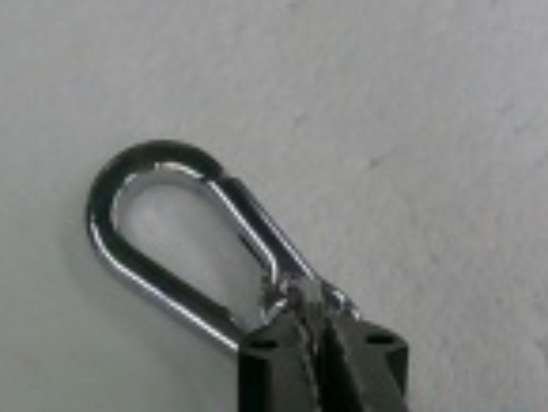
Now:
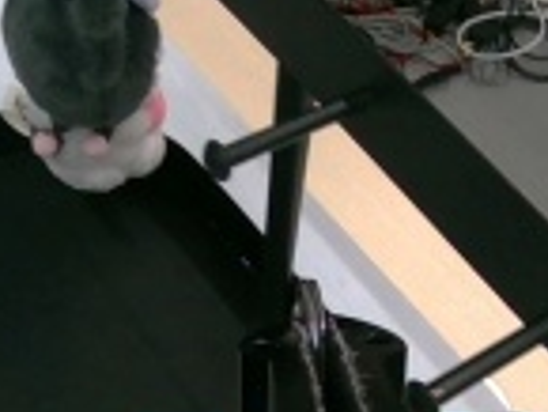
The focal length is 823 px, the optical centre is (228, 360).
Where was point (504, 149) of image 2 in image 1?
out of view
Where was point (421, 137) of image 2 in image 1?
moved
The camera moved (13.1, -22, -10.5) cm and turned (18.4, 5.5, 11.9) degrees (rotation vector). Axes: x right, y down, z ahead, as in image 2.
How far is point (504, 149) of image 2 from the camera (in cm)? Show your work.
In image 1: out of view, so can't triangulate
Estimated depth ≈ 125.5 cm
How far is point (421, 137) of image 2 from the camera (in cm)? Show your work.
In image 1: it moved, so can't triangulate
Estimated depth ≈ 17.5 cm
